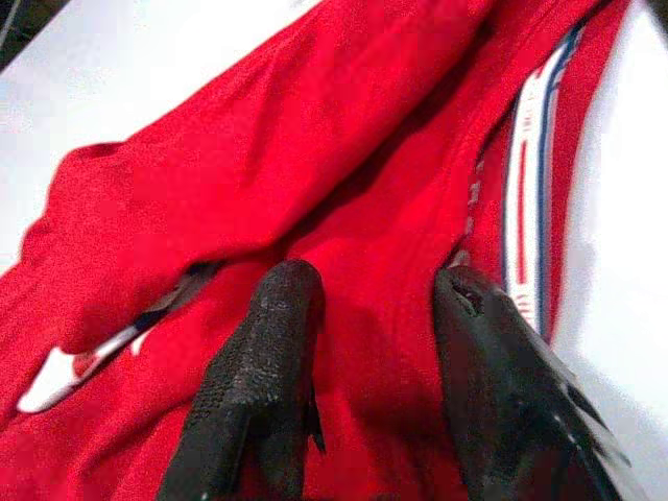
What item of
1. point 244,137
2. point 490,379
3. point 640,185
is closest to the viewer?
point 490,379

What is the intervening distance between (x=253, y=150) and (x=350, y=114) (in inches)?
1.31

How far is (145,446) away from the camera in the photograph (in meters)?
0.125

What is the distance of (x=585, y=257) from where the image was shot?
99 mm

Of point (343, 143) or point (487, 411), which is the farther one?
point (343, 143)

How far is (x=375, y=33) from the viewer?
12.1 cm

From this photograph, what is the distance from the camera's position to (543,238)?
0.100 metres

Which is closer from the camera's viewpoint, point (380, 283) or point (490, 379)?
point (490, 379)

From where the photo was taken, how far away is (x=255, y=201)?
13.0 centimetres

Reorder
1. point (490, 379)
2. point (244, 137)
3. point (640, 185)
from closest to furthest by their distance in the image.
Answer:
point (490, 379) → point (640, 185) → point (244, 137)

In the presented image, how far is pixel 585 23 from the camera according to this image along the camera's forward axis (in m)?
0.113

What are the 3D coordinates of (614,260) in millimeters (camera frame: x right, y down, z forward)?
(64, 2, 96)

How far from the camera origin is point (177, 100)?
9.37 inches

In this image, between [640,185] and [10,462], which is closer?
[640,185]

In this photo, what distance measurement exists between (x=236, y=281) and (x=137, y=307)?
0.038m

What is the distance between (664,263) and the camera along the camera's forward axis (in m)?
0.092

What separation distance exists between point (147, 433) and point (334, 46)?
5.19 inches

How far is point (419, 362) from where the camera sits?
0.292 ft

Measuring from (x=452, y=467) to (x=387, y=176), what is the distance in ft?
0.263

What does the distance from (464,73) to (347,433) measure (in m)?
0.109

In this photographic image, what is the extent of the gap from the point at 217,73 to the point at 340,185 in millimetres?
134

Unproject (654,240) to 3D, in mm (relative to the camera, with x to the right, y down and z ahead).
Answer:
(73, -3, 95)

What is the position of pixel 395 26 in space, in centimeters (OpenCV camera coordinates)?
(1.7, -6.4, 11.9)
